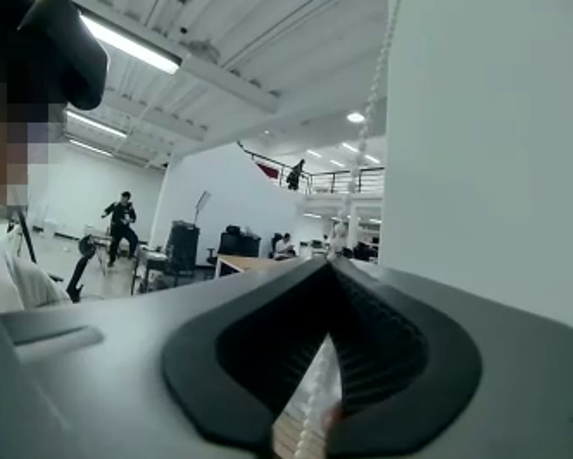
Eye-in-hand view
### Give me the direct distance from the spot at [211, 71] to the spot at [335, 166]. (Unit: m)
2.56

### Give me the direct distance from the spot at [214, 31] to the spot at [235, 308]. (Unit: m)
1.93

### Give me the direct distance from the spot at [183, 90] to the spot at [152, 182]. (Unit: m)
2.79

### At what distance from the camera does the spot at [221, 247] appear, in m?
4.61

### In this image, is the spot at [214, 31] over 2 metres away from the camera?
nope

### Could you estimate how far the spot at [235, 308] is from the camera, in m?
0.08

